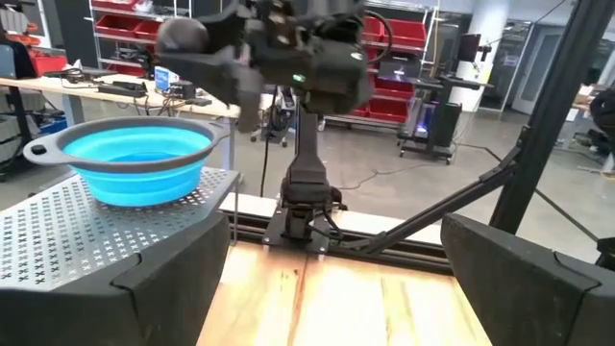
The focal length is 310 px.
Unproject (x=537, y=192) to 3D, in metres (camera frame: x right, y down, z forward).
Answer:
(2.335, 0.174, 3.158)

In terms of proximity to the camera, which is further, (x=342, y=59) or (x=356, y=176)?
(x=356, y=176)

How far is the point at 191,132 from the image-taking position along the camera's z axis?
492 millimetres

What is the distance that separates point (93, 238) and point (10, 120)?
9.031 ft

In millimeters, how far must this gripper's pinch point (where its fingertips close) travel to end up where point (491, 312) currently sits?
50

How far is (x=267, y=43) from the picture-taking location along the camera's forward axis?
0.304 m

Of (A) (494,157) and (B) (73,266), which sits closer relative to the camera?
(B) (73,266)

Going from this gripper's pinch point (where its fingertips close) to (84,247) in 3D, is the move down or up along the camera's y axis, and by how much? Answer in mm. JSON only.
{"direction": "down", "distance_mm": 57}

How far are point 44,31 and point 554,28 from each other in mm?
7273

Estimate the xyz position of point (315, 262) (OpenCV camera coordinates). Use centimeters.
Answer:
(1.0, 16.2, 57.8)

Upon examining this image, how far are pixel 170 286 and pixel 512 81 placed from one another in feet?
19.916

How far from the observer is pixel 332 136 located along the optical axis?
4110 mm

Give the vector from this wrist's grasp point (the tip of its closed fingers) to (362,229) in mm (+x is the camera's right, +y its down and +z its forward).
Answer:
(108, 101, 589)

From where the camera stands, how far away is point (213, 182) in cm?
49.5

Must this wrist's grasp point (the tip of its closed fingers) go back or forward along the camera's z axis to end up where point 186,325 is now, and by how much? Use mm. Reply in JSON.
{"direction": "back", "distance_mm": 32}

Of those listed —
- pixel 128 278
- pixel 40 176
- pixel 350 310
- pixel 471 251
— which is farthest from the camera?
pixel 40 176

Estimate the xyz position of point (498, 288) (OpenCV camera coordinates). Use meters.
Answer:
(0.049, 0.029, 0.079)

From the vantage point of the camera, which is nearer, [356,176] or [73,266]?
[73,266]

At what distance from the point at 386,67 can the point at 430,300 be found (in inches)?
144.25

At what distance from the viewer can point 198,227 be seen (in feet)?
0.296

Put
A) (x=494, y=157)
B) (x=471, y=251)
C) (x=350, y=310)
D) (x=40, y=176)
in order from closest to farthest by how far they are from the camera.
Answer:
1. (x=471, y=251)
2. (x=350, y=310)
3. (x=40, y=176)
4. (x=494, y=157)

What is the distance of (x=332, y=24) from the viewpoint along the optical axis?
338mm

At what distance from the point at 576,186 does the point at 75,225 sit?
452.2 cm

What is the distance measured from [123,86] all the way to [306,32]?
204.2cm

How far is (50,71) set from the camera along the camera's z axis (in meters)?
2.040

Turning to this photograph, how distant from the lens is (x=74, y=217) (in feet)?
1.216

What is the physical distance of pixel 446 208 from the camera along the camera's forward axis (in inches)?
21.14
